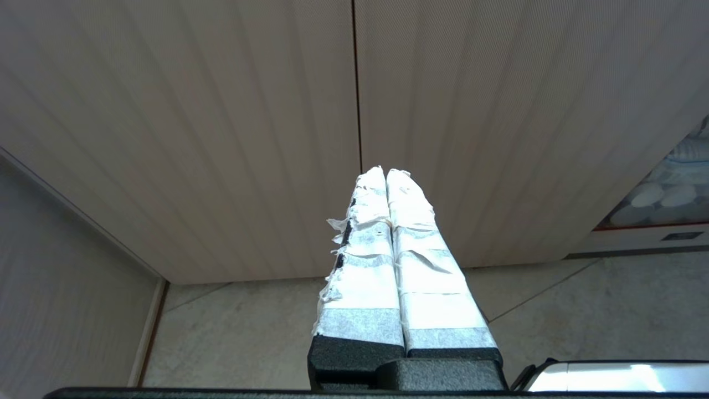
* **depth of the point at (600,159):** 49 cm
* **direct distance the point at (669,249)–the point at (433,114):** 80 cm
* **closed fluted door position in the image:** (221,139)
